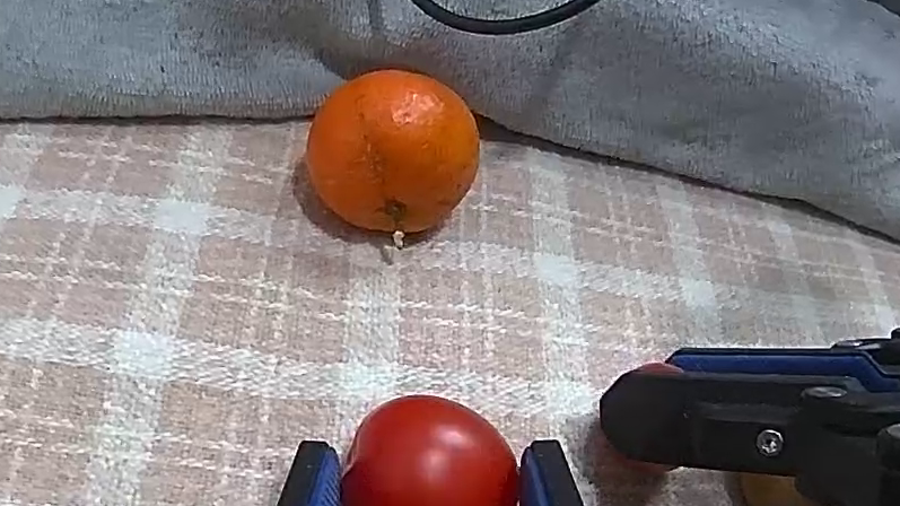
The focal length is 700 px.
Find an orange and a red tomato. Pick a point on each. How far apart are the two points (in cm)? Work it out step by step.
Orange: at (390, 146), depth ≈ 15.0 cm
Red tomato: at (428, 472), depth ≈ 11.4 cm
Offset in the image plane ≈ 6.2 cm
Depth offset = 15.0 − 11.4 = 3.6 cm
Distance = √(offset in the image plane² + depth offset²) = √(6.2² + 3.6²) = 7.2 cm
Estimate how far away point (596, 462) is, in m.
0.15
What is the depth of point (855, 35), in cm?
20.5
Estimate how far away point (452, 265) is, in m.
0.17
